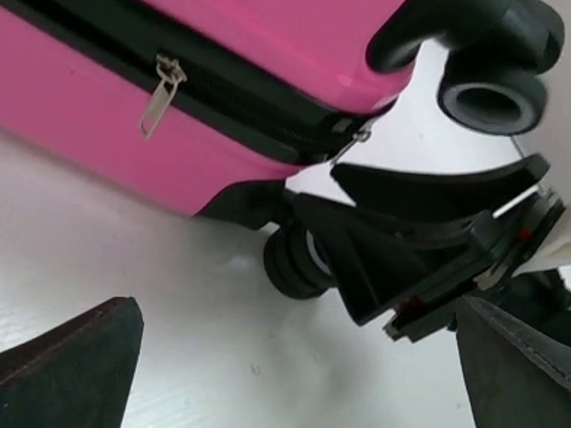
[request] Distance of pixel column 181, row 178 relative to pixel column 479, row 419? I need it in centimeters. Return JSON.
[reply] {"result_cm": 23.3}
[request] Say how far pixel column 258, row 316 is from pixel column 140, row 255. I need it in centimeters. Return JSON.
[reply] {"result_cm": 8.3}
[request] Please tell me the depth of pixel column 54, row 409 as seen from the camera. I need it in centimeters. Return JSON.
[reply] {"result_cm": 10.2}
